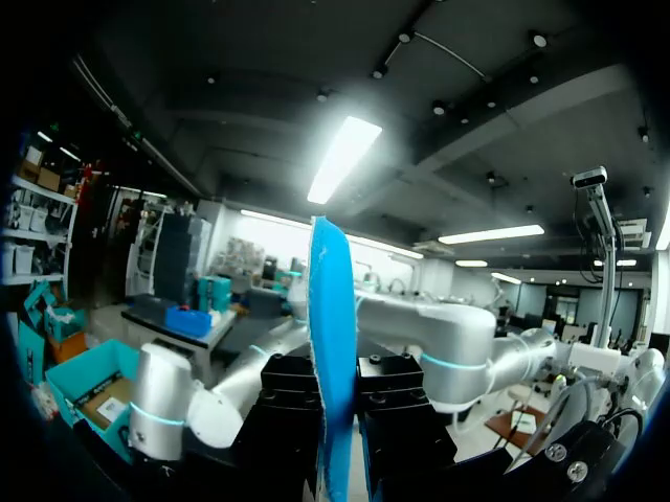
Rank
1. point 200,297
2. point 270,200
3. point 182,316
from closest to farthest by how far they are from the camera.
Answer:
1. point 182,316
2. point 200,297
3. point 270,200

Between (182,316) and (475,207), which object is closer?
(182,316)

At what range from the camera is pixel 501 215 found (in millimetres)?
2890

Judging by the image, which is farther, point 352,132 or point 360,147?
point 360,147

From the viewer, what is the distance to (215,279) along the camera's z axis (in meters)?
1.83

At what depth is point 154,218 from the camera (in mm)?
3308

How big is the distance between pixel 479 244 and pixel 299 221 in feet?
14.87

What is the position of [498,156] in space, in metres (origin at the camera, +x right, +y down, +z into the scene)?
(1.966, -1.256, 2.032)

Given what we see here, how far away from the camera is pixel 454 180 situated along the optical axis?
2.70 metres

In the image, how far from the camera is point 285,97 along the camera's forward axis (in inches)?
81.52

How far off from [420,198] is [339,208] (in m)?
1.92

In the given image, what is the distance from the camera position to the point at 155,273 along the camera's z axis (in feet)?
4.64

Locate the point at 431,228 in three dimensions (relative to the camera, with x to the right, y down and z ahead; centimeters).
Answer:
(209.9, -65.9, 481.2)

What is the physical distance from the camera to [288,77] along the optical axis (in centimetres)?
173.9

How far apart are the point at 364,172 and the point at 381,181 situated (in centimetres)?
34.6

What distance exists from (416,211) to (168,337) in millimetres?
4393

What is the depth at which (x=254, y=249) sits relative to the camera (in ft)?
15.35

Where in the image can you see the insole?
(332,346)
